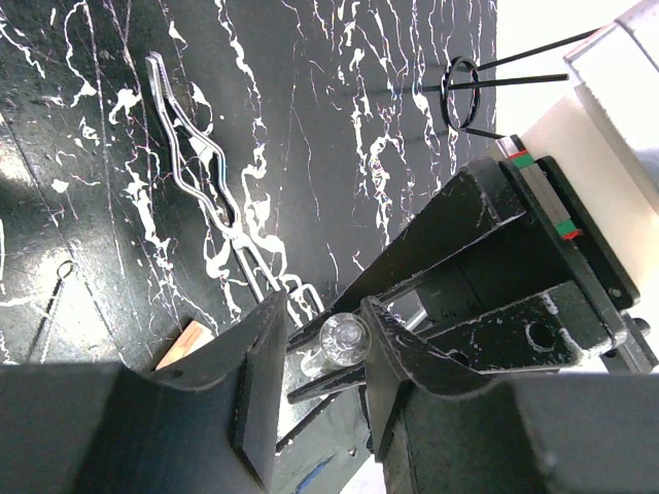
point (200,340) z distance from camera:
25.3 centimeters
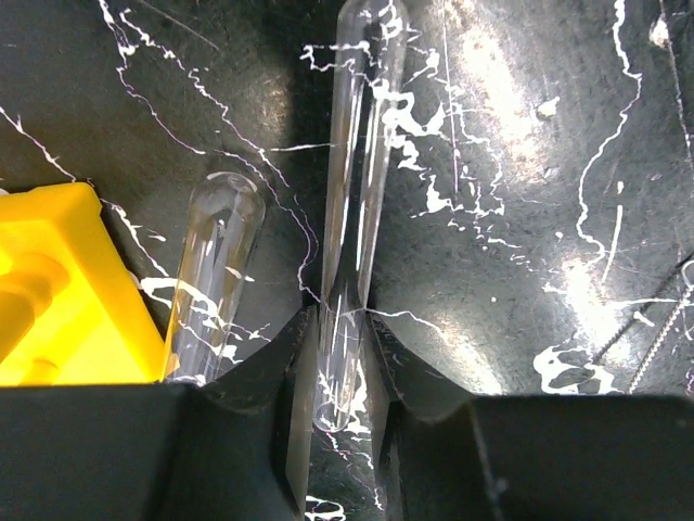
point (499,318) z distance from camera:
14.9 centimeters
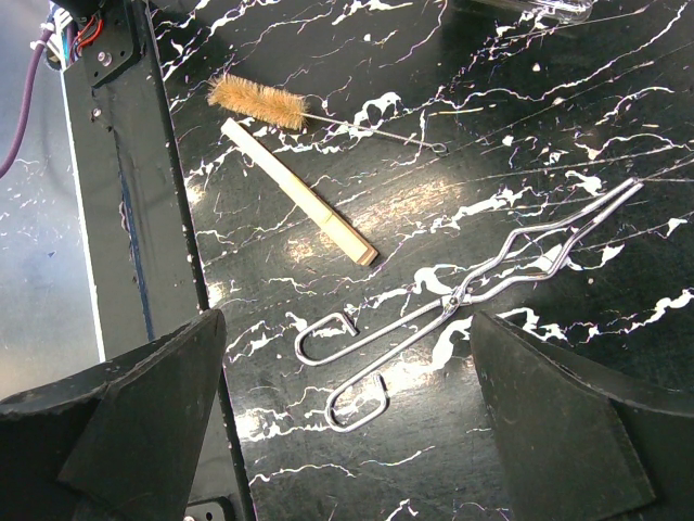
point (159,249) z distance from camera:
37.9 centimeters
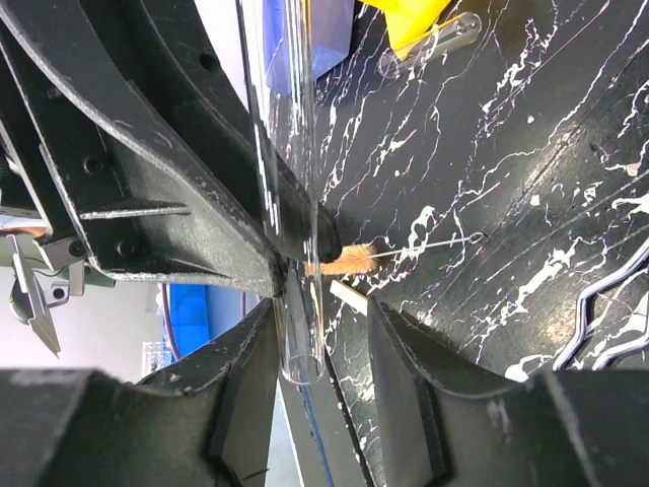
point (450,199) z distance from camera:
28.2 centimeters
